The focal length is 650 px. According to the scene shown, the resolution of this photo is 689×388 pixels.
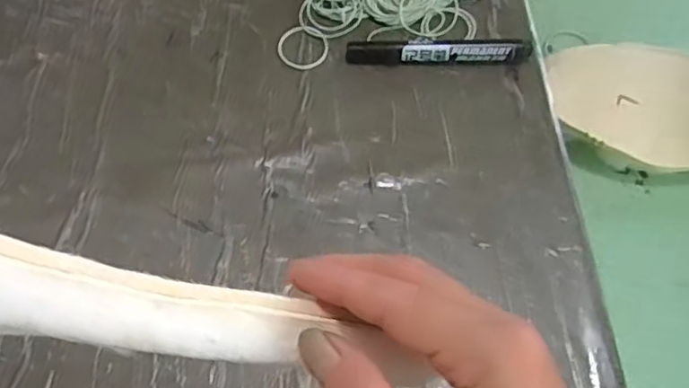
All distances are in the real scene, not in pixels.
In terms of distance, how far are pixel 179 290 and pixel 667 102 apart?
45.1cm

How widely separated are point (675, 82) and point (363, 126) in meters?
0.260

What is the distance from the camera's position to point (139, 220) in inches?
17.98

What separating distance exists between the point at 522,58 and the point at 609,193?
130mm

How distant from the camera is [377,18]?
0.535 metres

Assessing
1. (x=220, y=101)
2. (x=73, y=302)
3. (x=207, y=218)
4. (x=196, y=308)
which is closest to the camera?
(x=73, y=302)

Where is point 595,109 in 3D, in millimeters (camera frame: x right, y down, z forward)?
(206, -70, 535)

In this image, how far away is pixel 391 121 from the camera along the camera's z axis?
49.2cm

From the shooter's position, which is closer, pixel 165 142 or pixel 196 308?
pixel 196 308

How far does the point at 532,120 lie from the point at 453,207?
9.5 centimetres

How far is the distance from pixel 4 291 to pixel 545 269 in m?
0.341

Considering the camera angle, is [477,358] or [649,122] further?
[649,122]

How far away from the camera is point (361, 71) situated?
51.3cm

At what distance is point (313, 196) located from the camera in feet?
1.525

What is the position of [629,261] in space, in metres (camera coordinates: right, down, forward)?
(0.216, 0.051, 0.493)

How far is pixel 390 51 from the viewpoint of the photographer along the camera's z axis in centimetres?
51.0

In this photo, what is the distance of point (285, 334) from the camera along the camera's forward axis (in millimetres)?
233

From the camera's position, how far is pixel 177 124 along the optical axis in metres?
0.492

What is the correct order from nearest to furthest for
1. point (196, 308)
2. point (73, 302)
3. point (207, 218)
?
point (73, 302) < point (196, 308) < point (207, 218)

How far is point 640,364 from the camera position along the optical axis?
46.6cm

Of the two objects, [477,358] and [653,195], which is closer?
[477,358]

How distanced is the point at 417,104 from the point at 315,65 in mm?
88

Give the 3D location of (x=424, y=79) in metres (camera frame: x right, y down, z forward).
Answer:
(0.063, -0.089, 0.508)
